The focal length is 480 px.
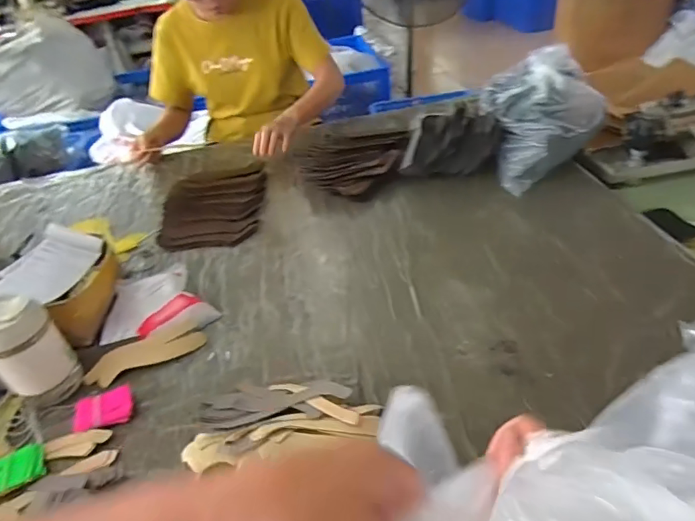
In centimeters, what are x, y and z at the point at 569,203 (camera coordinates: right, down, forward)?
(39.2, -10.1, 84.5)

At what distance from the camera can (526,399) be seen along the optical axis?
0.58m

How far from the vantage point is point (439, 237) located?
835 millimetres

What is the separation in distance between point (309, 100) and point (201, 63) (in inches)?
12.50

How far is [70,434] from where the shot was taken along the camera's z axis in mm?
603

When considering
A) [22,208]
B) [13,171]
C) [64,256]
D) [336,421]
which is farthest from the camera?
[13,171]

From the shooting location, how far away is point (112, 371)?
0.69 metres

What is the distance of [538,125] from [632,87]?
0.52m

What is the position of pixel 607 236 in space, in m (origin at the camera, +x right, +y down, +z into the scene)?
(0.410, -0.038, 0.753)

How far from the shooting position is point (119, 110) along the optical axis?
5.469 ft

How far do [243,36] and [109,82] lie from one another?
1.62m

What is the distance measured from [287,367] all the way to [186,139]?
112.8 cm

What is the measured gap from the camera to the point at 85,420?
0.61 metres

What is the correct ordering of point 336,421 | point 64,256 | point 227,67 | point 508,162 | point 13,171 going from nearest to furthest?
point 336,421 → point 64,256 → point 508,162 → point 227,67 → point 13,171

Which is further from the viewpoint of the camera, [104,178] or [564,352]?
[104,178]

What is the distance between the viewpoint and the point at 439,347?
2.146ft

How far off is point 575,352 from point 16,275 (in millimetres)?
815

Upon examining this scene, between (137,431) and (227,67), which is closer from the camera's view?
(137,431)

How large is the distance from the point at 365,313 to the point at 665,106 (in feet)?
2.40

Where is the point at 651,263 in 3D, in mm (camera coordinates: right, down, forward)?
(435, 4, 684)

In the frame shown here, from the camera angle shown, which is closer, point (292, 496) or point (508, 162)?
point (292, 496)

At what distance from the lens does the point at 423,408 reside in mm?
431

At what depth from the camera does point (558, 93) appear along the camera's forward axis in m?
0.90
